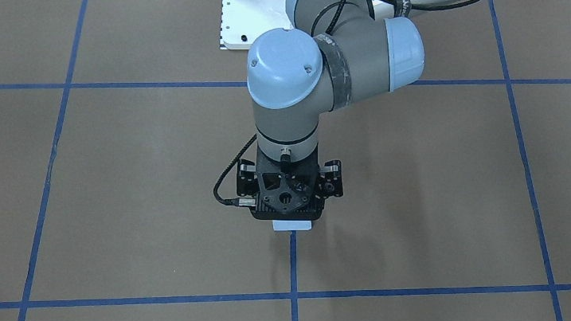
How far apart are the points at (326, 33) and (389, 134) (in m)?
0.361
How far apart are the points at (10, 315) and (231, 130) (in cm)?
44.6
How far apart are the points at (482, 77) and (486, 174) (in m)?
0.209
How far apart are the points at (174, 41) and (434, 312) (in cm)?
67.9
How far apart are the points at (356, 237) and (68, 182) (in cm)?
47.7
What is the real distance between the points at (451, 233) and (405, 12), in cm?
35.6
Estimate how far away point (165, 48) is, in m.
1.016
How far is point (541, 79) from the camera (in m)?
1.028
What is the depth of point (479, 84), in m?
1.021
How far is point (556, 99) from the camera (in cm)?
101.3
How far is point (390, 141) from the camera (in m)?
0.960
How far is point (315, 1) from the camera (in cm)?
65.8
